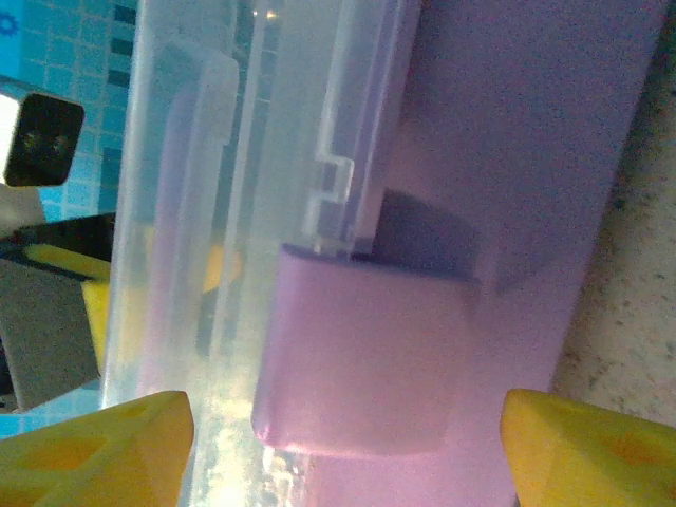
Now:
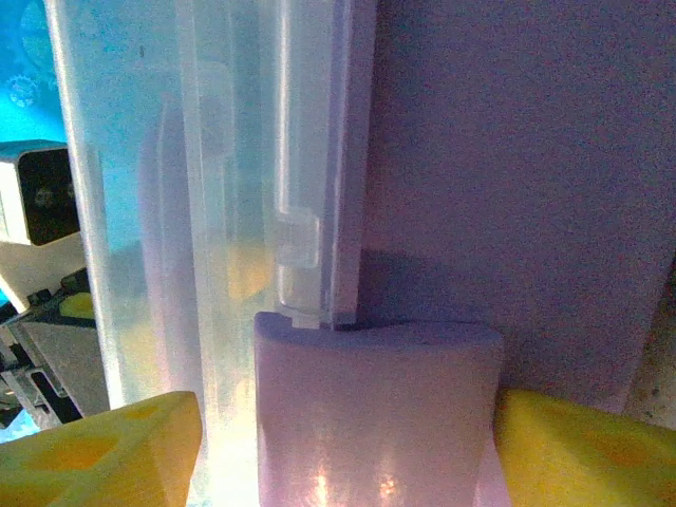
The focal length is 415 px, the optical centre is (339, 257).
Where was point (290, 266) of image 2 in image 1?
moved
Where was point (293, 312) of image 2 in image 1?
moved
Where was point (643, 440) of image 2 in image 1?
on the gripper
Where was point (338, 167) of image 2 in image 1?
moved
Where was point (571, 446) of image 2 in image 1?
on the gripper
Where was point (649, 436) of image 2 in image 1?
on the gripper
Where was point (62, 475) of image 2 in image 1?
on the gripper
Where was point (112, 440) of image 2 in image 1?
on the gripper
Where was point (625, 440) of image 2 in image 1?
on the gripper
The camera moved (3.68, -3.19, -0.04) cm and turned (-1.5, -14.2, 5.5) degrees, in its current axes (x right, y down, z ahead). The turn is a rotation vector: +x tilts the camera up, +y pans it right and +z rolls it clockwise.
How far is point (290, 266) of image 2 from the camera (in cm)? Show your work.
Same point in image 1: it moved, so can't triangulate
Depth by eye ~ 8.0 cm
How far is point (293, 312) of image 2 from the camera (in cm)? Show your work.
Same point in image 1: it moved, so can't triangulate
Depth by eye ~ 8.2 cm
